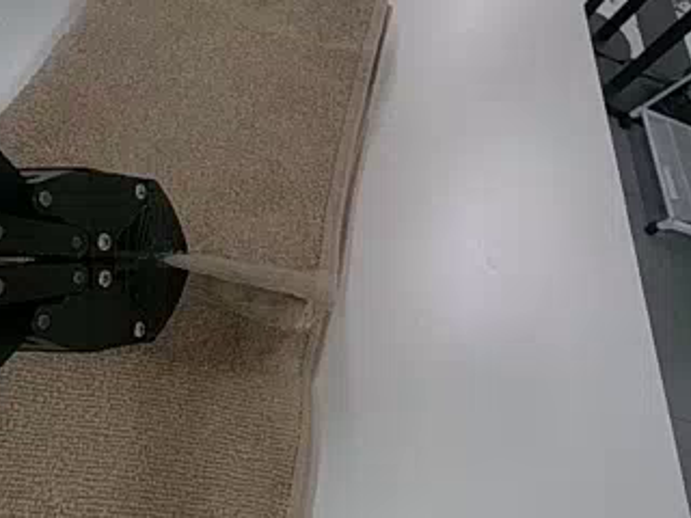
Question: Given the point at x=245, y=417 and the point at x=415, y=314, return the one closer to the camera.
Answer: The point at x=245, y=417

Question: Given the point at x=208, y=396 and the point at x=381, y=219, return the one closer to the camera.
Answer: The point at x=208, y=396

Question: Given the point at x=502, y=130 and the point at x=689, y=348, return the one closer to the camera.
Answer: The point at x=502, y=130

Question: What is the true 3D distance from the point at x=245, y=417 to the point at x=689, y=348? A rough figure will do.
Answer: 69 inches

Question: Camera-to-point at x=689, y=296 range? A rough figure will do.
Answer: 64 inches

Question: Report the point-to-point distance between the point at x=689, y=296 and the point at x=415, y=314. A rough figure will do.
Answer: 70 inches

